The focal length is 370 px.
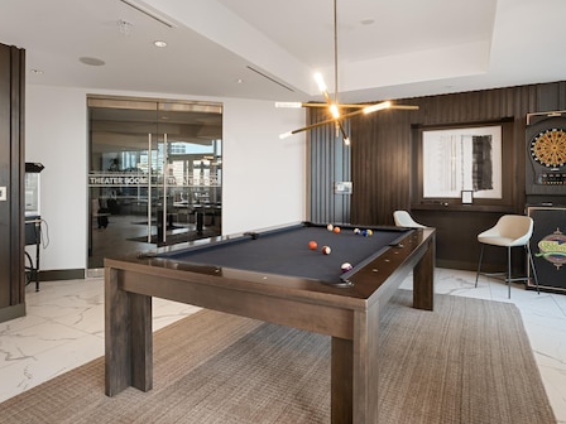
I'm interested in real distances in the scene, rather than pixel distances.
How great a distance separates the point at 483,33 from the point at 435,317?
10.3ft

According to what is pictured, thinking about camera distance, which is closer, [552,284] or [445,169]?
[552,284]

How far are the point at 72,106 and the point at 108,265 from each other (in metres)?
3.74

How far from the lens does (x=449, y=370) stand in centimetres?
263

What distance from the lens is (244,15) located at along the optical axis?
12.0 ft

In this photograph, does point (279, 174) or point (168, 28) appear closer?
point (168, 28)

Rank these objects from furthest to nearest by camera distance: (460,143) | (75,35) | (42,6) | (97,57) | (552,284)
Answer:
(460,143) > (552,284) > (97,57) > (75,35) > (42,6)

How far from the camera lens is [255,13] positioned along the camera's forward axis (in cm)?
362

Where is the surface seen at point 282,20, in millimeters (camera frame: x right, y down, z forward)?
(-12, -2006, 3794)

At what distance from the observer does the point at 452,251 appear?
18.7 ft

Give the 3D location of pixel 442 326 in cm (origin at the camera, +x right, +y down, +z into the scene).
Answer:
(141, 100, 343)

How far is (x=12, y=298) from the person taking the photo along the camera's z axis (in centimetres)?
346

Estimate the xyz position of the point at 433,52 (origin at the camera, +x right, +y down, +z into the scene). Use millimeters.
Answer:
(1879, -2007, 4640)

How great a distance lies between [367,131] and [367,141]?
0.16 m

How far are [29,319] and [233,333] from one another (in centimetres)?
196

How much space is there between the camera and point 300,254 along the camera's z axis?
8.53 ft

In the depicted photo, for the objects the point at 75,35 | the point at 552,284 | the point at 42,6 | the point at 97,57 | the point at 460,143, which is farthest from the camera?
the point at 460,143

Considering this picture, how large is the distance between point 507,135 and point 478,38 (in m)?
1.61

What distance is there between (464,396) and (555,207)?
3.30m

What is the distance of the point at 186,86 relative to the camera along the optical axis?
490 cm

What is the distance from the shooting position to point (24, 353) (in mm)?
2754

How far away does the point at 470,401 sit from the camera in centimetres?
226

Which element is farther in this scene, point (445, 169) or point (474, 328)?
point (445, 169)
